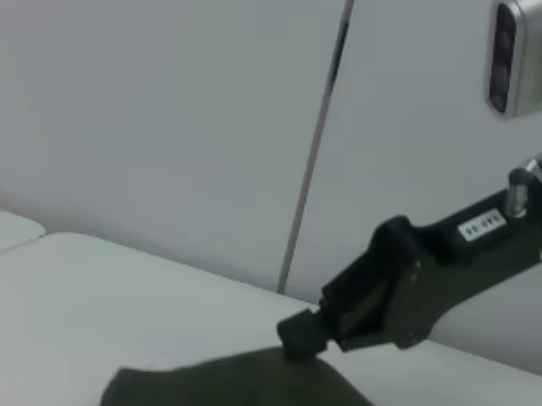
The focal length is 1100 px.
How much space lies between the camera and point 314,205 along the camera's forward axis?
31.74 inches

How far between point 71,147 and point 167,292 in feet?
0.540

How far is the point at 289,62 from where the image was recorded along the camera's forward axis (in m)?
0.795

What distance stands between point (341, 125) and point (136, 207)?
6.75 inches

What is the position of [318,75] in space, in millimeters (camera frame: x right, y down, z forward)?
(33, -91, 791)

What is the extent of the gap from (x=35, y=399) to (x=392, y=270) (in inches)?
7.61

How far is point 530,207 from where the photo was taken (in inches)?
22.20

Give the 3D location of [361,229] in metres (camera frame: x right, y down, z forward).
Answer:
(0.065, 0.019, 0.800)

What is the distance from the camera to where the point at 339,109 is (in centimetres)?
79.0

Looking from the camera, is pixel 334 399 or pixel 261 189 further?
pixel 261 189

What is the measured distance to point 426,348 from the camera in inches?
30.24

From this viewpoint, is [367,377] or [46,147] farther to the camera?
[46,147]

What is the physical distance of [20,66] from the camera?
858mm

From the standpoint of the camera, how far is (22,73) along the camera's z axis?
0.858 metres

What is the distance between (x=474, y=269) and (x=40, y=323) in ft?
0.842

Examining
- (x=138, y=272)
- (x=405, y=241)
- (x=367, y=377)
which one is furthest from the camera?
(x=138, y=272)

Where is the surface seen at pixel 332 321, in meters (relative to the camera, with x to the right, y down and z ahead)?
(0.034, 0.066, 0.612)

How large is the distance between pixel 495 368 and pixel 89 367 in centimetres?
29.8

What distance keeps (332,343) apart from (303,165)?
0.468ft

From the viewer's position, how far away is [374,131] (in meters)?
0.786

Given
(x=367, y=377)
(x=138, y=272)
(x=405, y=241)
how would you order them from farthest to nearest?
(x=138, y=272) → (x=367, y=377) → (x=405, y=241)

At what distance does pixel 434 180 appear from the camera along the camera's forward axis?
78.1 cm

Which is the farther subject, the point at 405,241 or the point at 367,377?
the point at 367,377
